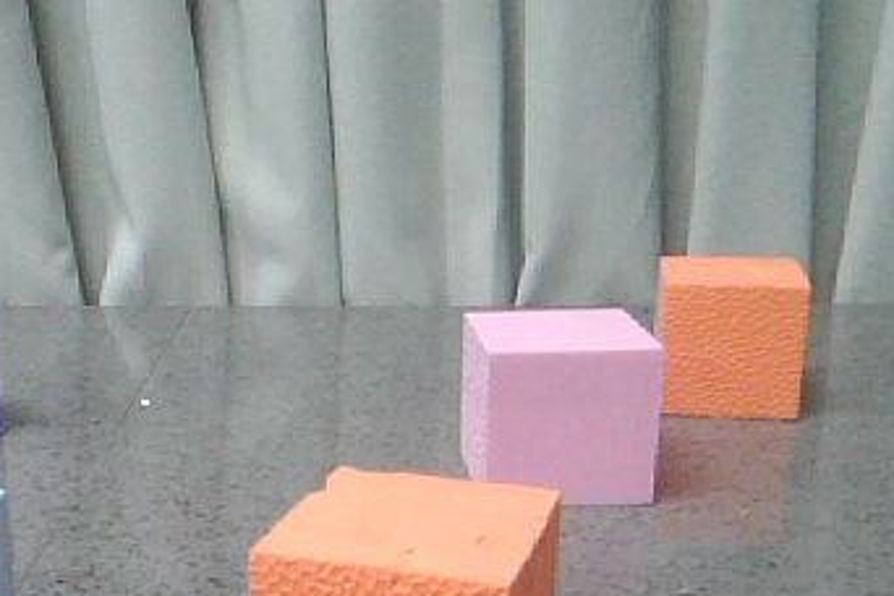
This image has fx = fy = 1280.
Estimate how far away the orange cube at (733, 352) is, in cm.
58.0
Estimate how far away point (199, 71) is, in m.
0.753
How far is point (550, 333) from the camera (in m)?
0.469
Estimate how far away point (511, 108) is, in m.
0.742
